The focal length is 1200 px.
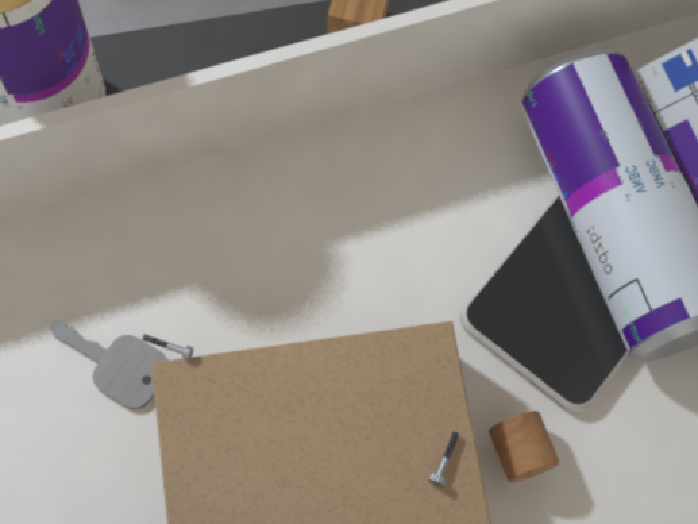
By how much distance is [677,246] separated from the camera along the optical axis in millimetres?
498

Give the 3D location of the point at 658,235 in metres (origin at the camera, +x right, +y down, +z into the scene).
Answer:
(0.130, -0.011, 0.500)

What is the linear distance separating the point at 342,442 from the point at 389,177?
0.14 meters

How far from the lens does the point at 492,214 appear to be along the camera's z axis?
21.92 inches

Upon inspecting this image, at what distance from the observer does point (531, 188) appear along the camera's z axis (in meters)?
0.56

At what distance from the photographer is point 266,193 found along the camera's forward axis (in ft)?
1.82

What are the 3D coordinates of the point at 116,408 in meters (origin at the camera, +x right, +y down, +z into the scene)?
(-0.100, 0.063, 0.519)

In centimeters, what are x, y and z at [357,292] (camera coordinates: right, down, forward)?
(0.4, 1.4, 54.1)

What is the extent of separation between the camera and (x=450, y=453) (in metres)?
0.47

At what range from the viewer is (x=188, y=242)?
0.55 m

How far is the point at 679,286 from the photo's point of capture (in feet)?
1.62

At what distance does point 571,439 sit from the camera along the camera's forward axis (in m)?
0.52

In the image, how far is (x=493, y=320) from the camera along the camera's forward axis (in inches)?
20.91
